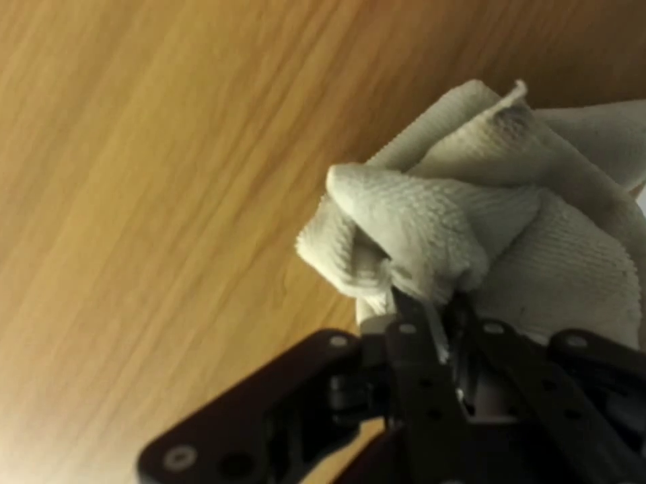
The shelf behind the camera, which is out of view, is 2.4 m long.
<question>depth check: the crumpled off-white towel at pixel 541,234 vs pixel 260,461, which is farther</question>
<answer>crumpled off-white towel at pixel 541,234</answer>
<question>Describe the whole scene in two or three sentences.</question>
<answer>A black mechanical gripper reaches in from the bottom of the view and is closed on a crumpled off-white cloth. The cloth is bunched up on the right side, above a light brown surface with visible wood grain.</answer>
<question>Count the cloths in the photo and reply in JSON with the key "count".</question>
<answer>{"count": 1}</answer>
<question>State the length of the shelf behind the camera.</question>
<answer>2.4 m</answer>
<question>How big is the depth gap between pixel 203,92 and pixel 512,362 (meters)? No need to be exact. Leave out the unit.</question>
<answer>0.07</answer>
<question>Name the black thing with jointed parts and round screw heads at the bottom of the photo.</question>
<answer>A robotic gripper</answer>
